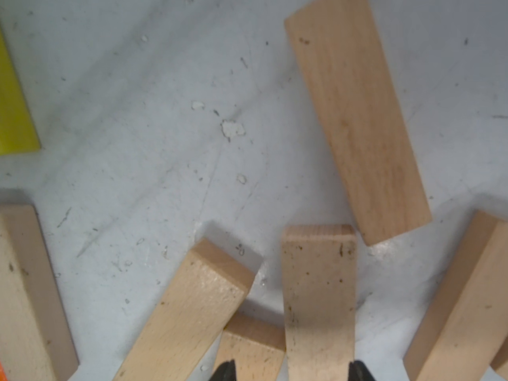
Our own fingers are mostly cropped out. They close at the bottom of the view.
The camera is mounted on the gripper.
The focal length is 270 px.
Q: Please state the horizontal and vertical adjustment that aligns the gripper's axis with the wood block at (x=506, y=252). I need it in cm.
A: right: 7.5 centimeters; up: 3.8 centimeters
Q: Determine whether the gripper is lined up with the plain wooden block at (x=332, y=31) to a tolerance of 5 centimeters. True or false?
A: false
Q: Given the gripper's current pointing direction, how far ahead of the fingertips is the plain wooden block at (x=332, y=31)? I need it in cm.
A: 3.3 centimeters
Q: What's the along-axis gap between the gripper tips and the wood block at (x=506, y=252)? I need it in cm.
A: 1.7 centimeters
